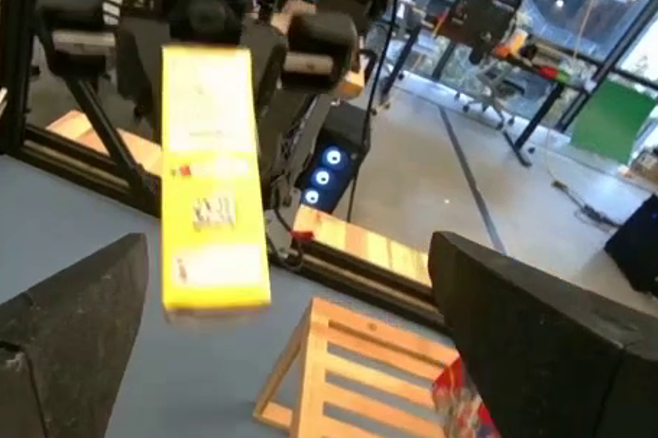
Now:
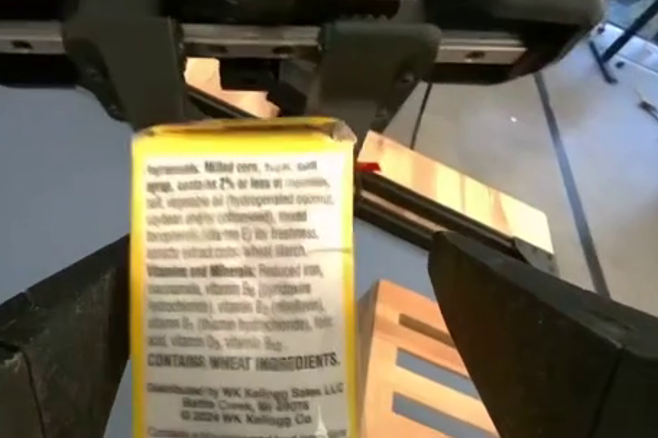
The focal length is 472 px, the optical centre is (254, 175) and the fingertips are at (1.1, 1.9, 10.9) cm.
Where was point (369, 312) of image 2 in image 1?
[307, 319]
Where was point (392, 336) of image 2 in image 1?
[323, 333]
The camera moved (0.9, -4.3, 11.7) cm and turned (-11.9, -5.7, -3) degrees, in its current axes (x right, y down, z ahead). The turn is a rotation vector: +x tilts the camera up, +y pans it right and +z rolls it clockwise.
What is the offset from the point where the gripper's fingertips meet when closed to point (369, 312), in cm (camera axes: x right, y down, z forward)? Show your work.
In image 1: (307, 319)
Lens distortion: small
Corrected for the turn = (307, 319) rotated by (11.9, 5.7, 3) degrees = (347, 222)
Shift in y = 222 - 312 = -90 px
Pixels from centre = 222 - 175 = 47 px
Depth = (focal length * move down - pixels from centre * move ahead) / shift = (472 * (-4.3) - 47 * 11.7) / (-90) = (-2029.6 - 549.9) / (-90) = -2579.5 / (-90) = 28.7 cm
Right of the camera = (x - centre x) * depth / focal length = (369 - 254) * 28.7 / 472 = 7.0 cm
Down from the camera = (y - centre y) * depth / focal length = (312 - 175) * 28.7 / 472 = 8.3 cm
From the fingertips = (right, down, depth) - fingertips = (7.0, 8.3, 28.7) - (1.1, 1.9, 10.9) = (5.9, 6.4, 17.8) cm
Between the fingers? no
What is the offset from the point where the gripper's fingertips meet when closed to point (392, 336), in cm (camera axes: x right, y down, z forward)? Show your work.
In image 1: (323, 333)
Lens distortion: small
Corrected for the turn = (323, 333) rotated by (11.9, 5.7, 3) degrees = (362, 236)
Shift in y = 236 - 336 = -100 px
Pixels from centre = 236 - 175 = 61 px
Depth = (focal length * move down - pixels from centre * move ahead) / shift = (472 * (-4.3) - 61 * 11.7) / (-100) = (-2029.6 - 713.7) / (-100) = -2743.3 / (-100) = 27.4 cm
Right of the camera = (x - centre x) * depth / focal length = (392 - 254) * 27.4 / 472 = 8.0 cm
Down from the camera = (y - centre y) * depth / focal length = (336 - 175) * 27.4 / 472 = 9.3 cm
From the fingertips = (right, down, depth) - fingertips = (8.0, 9.3, 27.4) - (1.1, 1.9, 10.9) = (6.9, 7.4, 16.5) cm
Between the fingers? no
